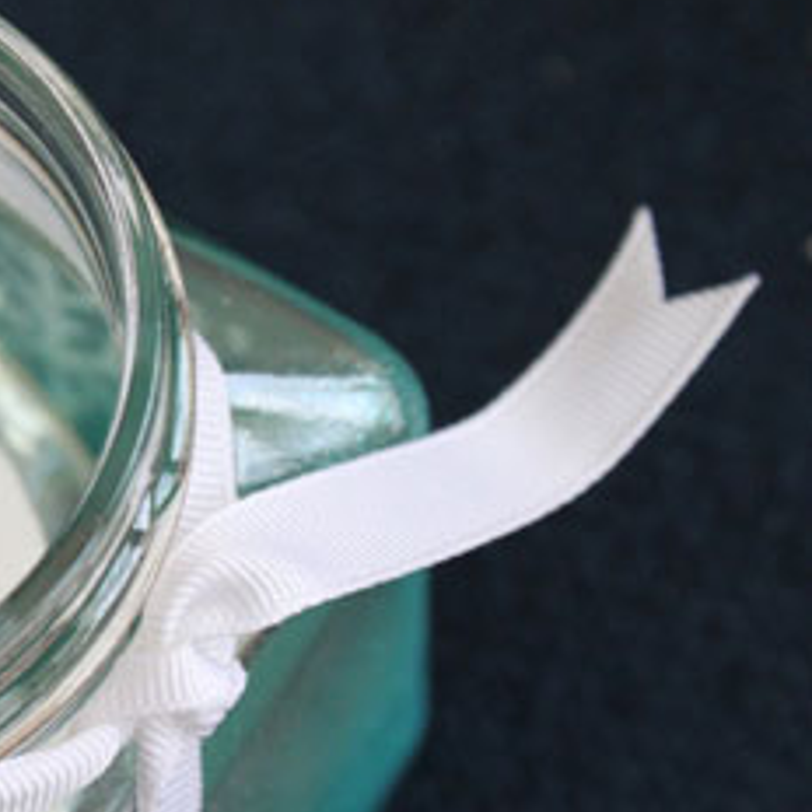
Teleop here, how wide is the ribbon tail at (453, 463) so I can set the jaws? Best guess: 8 millimetres.
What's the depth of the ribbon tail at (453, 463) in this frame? 278 millimetres, roughly.
